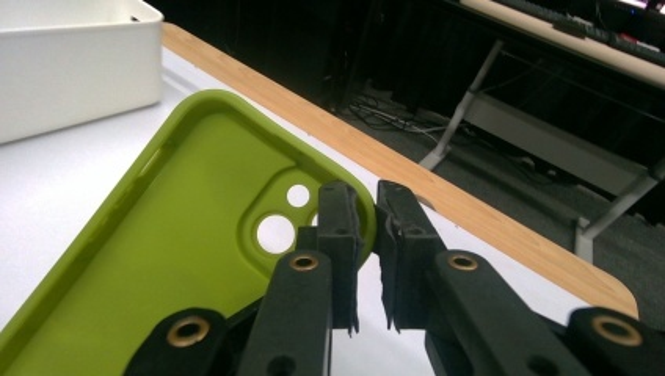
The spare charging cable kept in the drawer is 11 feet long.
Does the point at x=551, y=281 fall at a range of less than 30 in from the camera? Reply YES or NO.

YES

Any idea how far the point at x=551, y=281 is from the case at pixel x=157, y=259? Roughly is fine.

~15 in

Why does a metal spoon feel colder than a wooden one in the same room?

Metal conducts heat away from your hand faster than wood does.

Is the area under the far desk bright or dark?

The area under the far desk is mostly dark.

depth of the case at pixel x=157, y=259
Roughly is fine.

~4 in

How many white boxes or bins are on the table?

One

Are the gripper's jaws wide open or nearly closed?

The gripper's jaws are nearly closed, with only a narrow gap between their tips.

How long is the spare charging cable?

11 feet

